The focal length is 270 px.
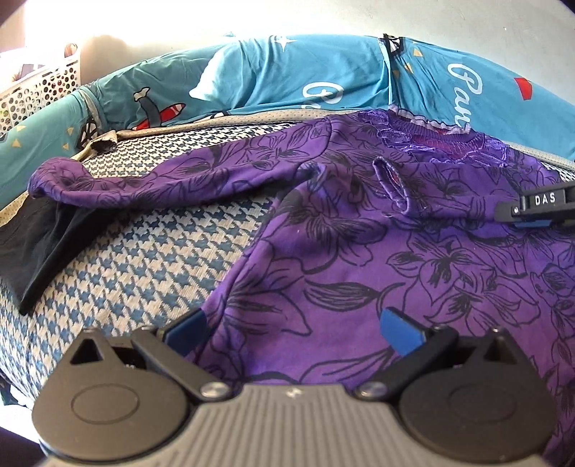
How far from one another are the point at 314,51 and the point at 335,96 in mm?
100

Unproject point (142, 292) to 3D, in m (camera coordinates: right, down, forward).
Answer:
(-0.131, 0.038, 0.202)

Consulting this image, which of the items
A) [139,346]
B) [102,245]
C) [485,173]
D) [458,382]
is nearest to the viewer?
[458,382]

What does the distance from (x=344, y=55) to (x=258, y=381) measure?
514mm

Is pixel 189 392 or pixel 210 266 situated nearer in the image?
pixel 189 392

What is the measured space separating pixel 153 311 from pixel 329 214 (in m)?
0.176

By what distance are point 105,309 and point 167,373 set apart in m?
0.176

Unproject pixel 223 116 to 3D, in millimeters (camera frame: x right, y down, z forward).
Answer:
(-135, -253, 459)

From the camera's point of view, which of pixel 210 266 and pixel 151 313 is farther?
pixel 210 266

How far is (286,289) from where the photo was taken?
0.192m

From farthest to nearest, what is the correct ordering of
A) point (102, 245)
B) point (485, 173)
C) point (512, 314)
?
1. point (485, 173)
2. point (102, 245)
3. point (512, 314)

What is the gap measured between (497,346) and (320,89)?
494mm

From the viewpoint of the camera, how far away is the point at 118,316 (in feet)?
0.603

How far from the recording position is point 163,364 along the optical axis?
0.226ft

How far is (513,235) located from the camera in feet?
0.736

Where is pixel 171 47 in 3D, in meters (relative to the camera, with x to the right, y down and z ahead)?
(-0.299, -0.490, 0.468)

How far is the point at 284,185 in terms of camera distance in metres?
0.280

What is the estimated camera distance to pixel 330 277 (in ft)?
0.670

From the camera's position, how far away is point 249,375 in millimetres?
148

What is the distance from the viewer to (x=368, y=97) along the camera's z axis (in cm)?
42.3

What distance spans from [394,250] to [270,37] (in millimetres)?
471

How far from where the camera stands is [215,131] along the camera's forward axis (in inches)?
17.42

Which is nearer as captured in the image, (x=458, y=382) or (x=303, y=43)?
(x=458, y=382)
